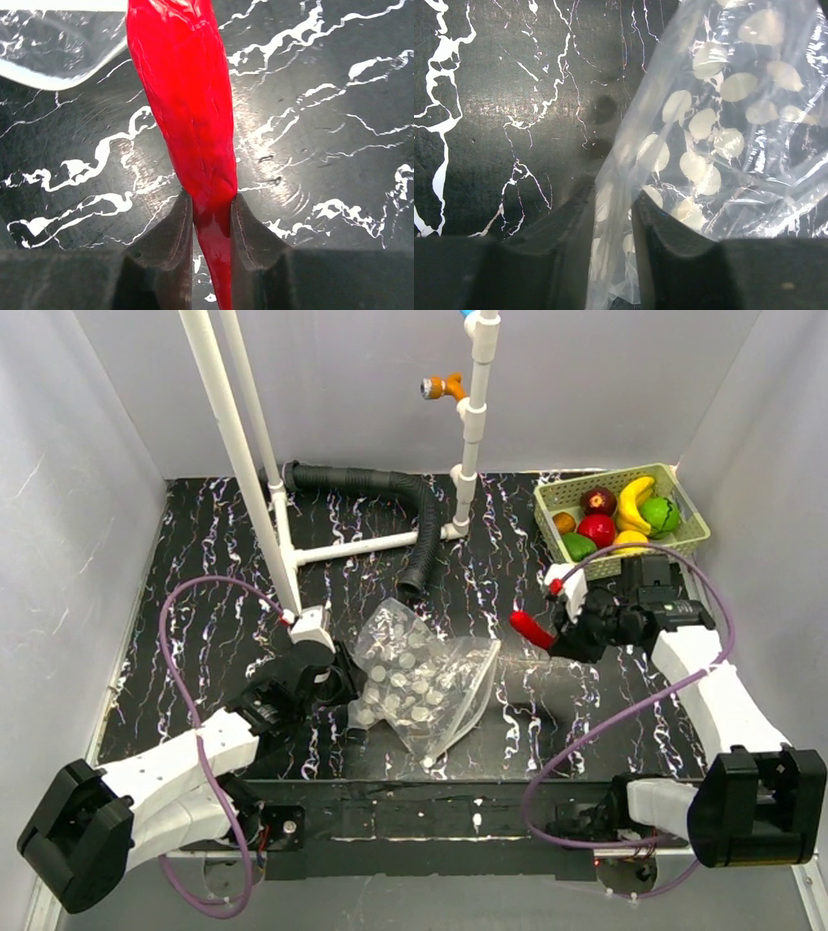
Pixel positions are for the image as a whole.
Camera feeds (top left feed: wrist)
viewer distance to the point at 258,298: 5.0 centimetres
which nearer the red chili near 185,94 vs the point at 252,114: The red chili near 185,94
depth order the point at 67,105 vs the point at 174,5 - farther: The point at 67,105
the point at 217,139 range from camera: 11.0 centimetres
